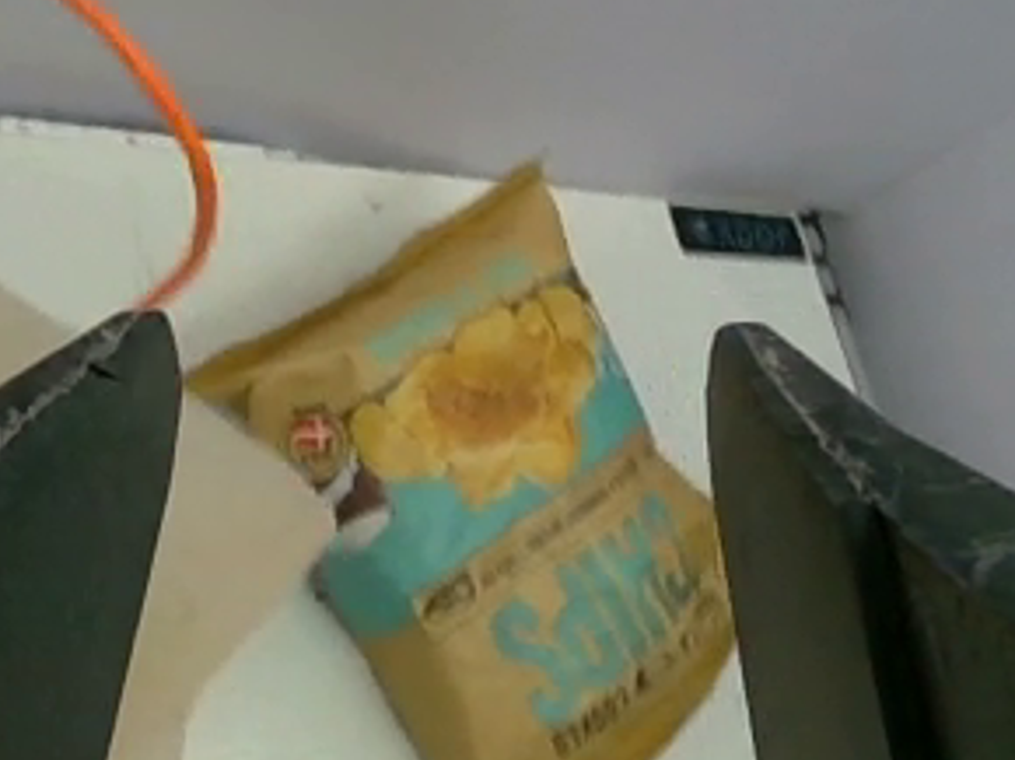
object width the yellow candy pack near 523,565 = 0.158 meters.
true length of the yellow candy pack near 523,565 = 0.239 meters.
viewer distance to the yellow candy pack near 523,565 = 0.573 meters.
